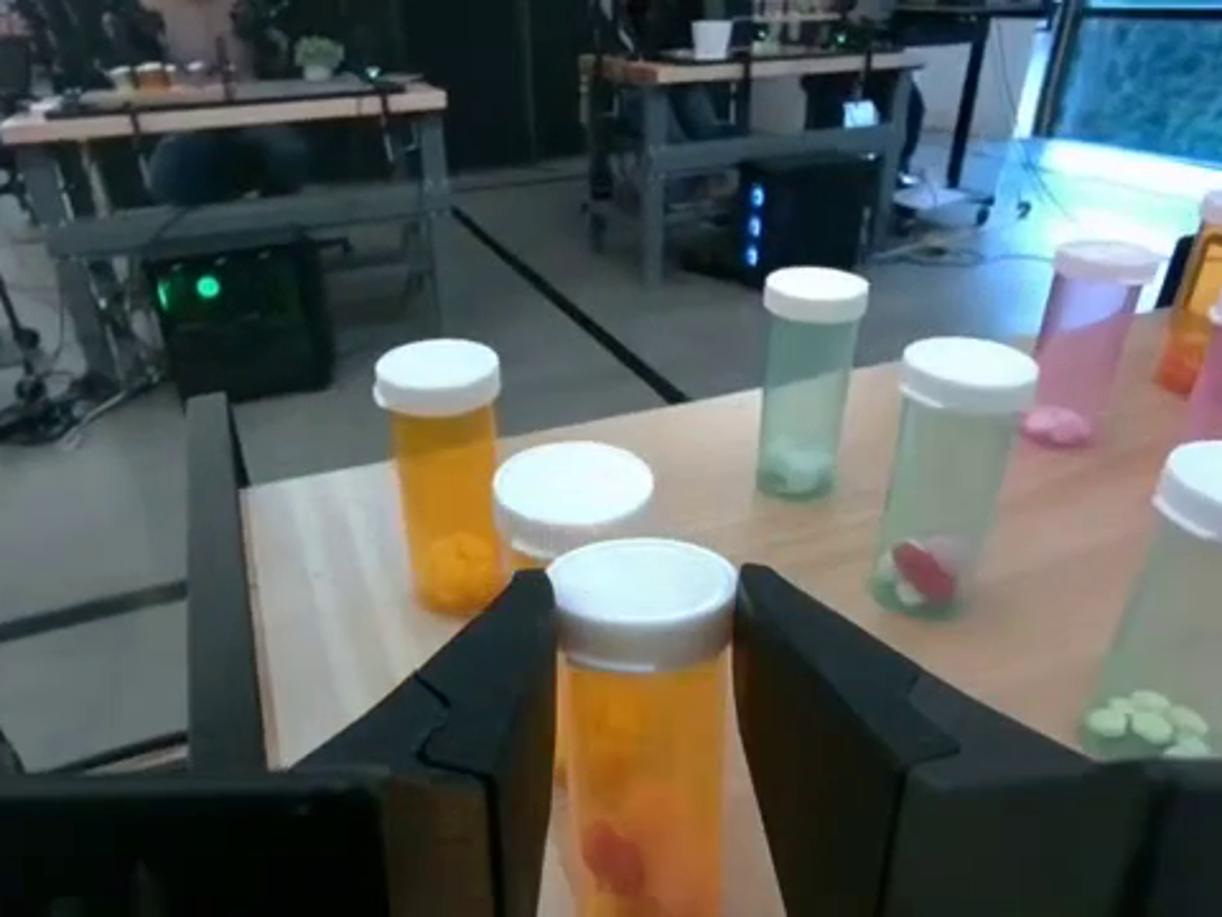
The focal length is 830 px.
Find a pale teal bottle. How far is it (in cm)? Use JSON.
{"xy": [815, 296], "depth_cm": 21.5}
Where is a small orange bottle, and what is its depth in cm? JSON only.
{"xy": [640, 587], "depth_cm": 10.8}
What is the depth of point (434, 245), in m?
2.737
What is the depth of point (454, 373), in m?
0.175
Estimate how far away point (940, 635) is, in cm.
18.9
